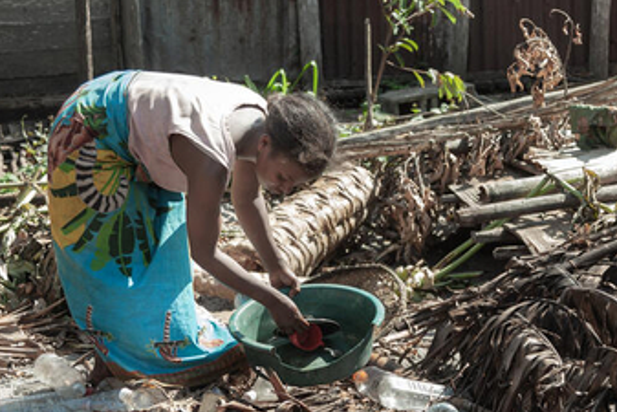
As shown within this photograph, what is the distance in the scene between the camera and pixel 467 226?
5432 mm

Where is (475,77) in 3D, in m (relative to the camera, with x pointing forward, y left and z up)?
(8.79, -1.18, 0.90)

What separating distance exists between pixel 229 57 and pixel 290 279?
183 inches

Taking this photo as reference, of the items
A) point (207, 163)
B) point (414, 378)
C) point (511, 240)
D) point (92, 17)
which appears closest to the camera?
point (207, 163)

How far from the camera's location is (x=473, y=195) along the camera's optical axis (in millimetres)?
5589

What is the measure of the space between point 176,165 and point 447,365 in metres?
1.28

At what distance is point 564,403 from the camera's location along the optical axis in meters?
3.43

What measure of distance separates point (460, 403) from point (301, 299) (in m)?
0.67

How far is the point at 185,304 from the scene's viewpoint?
4316 mm

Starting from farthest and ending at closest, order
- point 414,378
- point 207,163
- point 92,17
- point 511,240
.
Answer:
1. point 92,17
2. point 511,240
3. point 414,378
4. point 207,163

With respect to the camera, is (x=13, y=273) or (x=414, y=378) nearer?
(x=414, y=378)

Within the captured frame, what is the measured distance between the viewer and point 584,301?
3843mm

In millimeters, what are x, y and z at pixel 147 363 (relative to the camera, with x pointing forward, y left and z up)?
(4247, 543, -531)

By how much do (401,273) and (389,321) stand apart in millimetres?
469

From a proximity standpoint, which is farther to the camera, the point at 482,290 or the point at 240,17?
the point at 240,17

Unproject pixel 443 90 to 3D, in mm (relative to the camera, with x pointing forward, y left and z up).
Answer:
(6518, -709, 603)

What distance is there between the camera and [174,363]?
4.26 metres

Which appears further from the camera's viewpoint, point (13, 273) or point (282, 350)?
point (13, 273)

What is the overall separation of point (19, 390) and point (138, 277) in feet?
2.38

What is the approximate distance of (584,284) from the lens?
4.01m

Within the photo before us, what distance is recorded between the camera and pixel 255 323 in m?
4.43

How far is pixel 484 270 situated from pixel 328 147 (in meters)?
1.85

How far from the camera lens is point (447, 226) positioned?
18.4ft
